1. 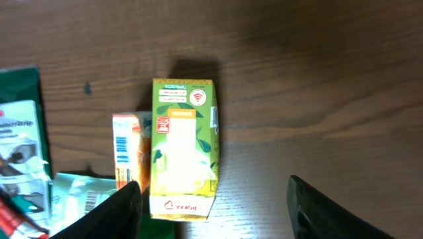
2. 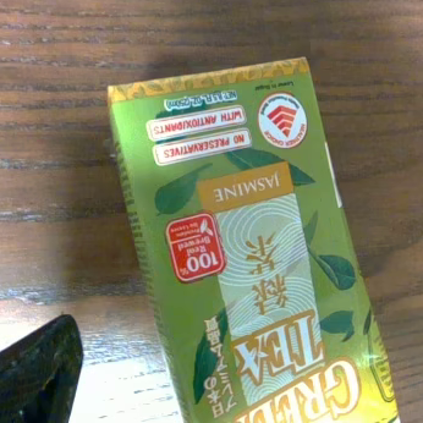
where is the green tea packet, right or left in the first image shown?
left
